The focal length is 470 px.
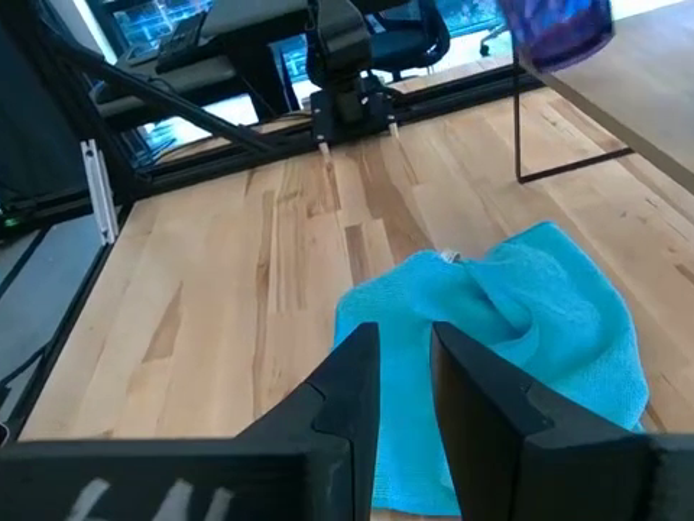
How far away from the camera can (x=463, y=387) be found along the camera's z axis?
7.9 centimetres

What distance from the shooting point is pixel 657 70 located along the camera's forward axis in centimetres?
32.8

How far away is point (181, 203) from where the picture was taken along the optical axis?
687 millimetres

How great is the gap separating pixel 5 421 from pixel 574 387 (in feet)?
1.529

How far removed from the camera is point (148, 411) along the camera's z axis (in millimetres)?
401

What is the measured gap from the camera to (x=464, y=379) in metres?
0.078

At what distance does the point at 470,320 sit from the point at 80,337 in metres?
0.409

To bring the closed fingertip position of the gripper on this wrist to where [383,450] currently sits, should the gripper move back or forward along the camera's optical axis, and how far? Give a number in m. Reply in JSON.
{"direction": "forward", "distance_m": 0.208}

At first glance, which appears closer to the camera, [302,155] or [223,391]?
[223,391]

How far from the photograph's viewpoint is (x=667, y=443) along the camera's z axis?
3.5 cm

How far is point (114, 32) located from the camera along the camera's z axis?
124.06 inches

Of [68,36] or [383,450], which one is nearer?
[383,450]

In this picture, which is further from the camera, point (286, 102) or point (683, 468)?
point (286, 102)

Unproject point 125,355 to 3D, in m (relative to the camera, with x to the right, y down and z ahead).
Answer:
(-0.217, 0.093, 0.466)

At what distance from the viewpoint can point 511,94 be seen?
27.11 inches

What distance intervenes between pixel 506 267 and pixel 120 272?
460 mm

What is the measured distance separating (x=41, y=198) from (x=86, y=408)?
51.0cm

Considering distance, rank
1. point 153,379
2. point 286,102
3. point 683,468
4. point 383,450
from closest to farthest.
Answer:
point 683,468 < point 383,450 < point 153,379 < point 286,102

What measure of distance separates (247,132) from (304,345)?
0.405 m

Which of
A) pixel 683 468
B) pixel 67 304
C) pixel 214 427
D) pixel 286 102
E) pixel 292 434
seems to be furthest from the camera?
pixel 286 102

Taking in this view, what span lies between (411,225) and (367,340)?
423mm

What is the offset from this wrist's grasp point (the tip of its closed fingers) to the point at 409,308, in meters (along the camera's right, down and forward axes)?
(0.033, 0.018, 0.244)

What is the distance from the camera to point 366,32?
607 millimetres

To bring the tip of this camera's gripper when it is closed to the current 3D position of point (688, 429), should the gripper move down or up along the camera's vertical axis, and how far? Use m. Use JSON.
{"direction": "down", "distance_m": 0.085}

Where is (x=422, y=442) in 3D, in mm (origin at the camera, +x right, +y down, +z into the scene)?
(51, 122, 313)

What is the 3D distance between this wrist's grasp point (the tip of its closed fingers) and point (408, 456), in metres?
0.231

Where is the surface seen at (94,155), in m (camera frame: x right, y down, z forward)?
(-0.354, -0.147, 0.668)
